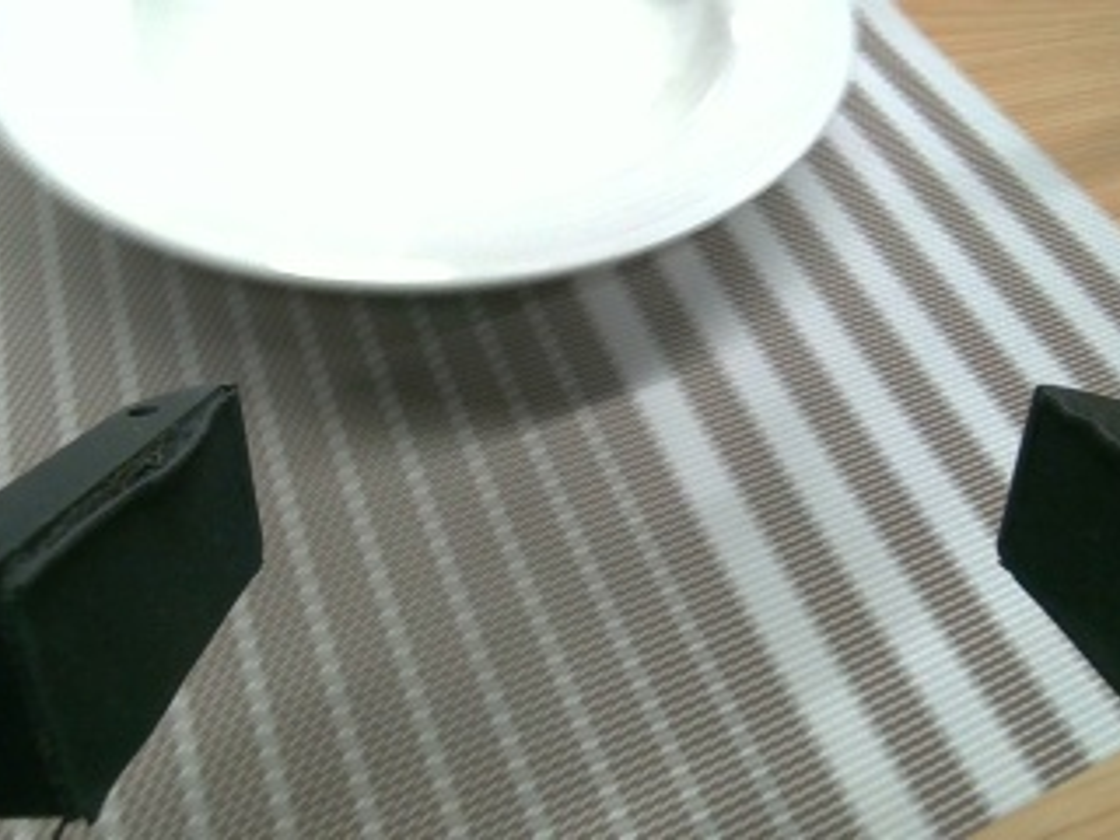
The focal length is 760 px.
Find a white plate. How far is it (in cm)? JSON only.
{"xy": [418, 120], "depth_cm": 19.9}
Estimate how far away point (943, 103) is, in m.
0.231
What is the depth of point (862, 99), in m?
0.229
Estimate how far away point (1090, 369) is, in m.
0.182
